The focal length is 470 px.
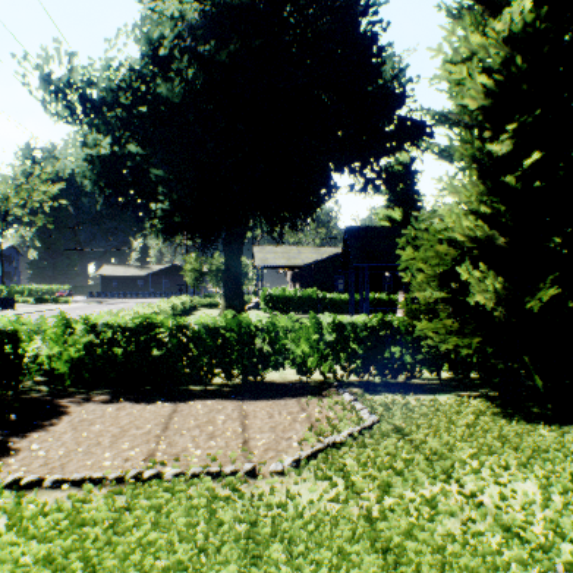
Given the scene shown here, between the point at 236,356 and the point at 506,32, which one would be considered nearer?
the point at 506,32

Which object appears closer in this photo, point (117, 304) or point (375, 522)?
point (375, 522)

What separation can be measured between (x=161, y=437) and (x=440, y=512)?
15.7 ft

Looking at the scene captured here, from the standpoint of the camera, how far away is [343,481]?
6070 mm

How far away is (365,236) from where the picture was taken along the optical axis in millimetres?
23825

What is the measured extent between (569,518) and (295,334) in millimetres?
8403

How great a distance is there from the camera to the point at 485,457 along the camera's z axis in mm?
6689

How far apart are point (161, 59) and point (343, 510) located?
22062 mm

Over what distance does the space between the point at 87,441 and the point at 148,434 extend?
0.97m

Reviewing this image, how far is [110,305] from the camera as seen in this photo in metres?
58.2

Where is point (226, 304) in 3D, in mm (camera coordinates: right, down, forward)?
(-4031, 1349, 32160)

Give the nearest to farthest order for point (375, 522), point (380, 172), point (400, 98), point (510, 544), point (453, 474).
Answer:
point (510, 544) → point (375, 522) → point (453, 474) → point (400, 98) → point (380, 172)

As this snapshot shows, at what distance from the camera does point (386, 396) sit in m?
10.6

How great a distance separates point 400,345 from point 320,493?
15.4m

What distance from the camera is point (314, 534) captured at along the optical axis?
15.3 ft

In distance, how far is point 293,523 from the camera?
4.92m

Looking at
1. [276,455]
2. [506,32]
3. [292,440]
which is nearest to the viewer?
[276,455]

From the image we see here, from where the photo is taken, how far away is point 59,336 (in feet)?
37.0

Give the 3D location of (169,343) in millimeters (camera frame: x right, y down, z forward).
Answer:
(-3165, 1615, 12826)

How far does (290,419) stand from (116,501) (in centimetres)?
409

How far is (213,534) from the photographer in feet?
15.4

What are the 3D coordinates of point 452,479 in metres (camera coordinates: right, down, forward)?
(2.24, 2.63, 6.08)
